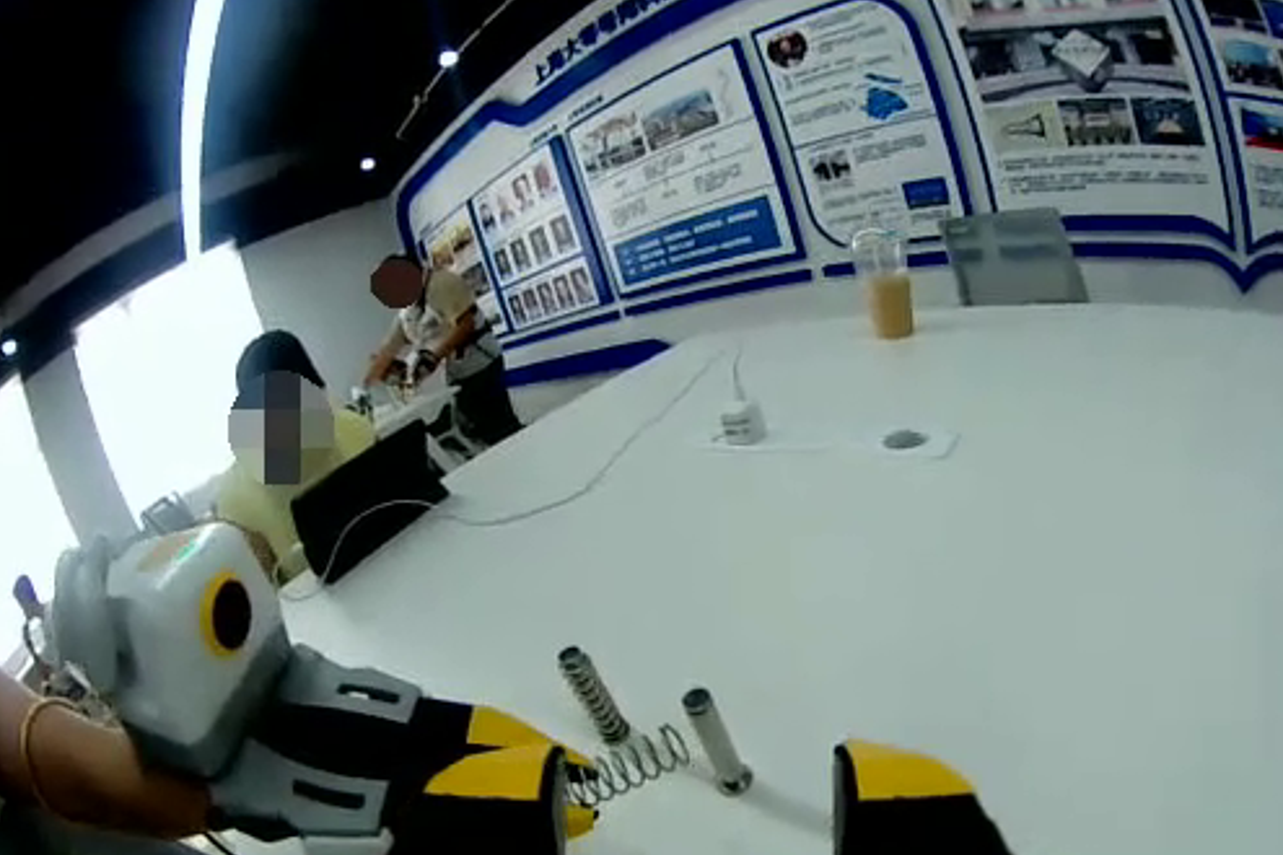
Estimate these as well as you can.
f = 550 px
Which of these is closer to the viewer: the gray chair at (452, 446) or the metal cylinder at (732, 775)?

The metal cylinder

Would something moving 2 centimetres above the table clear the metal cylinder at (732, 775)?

No

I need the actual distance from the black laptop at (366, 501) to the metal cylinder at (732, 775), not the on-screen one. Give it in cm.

61.6 centimetres

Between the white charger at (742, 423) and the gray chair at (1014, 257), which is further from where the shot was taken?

The gray chair

